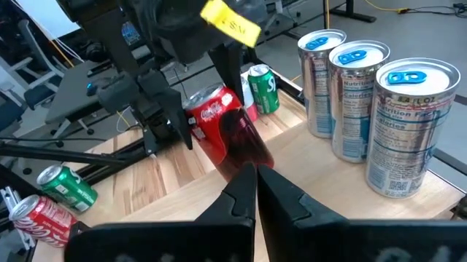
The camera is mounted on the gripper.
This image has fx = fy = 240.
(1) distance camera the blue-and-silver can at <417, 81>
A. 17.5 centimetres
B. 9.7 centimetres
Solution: A.
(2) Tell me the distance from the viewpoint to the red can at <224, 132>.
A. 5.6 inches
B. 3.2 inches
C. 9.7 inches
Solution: C.
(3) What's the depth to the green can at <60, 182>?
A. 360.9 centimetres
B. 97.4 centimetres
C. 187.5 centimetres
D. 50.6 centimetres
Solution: D.
